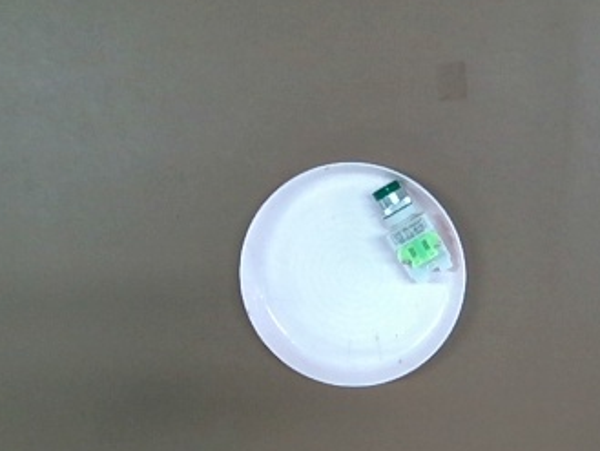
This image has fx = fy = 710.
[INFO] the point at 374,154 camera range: 585 millimeters
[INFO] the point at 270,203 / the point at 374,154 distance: 94 millimeters
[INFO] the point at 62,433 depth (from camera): 650 millimeters
